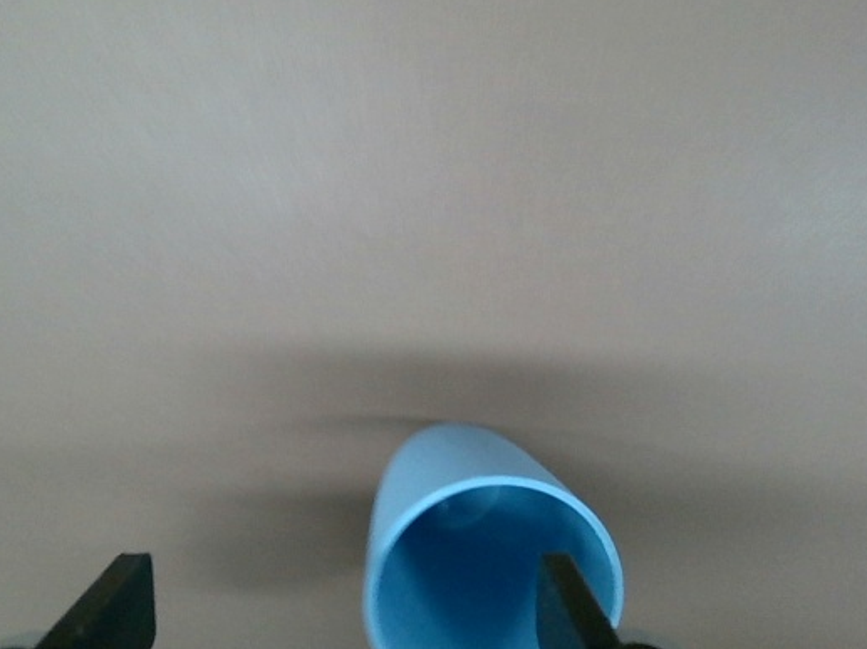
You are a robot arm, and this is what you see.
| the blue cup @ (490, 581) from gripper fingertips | 115mm |
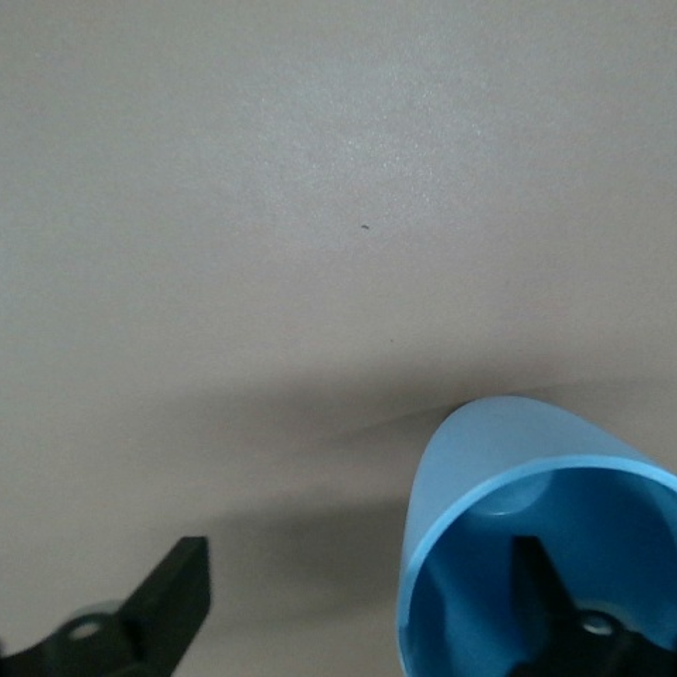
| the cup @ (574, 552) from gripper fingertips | 73mm |
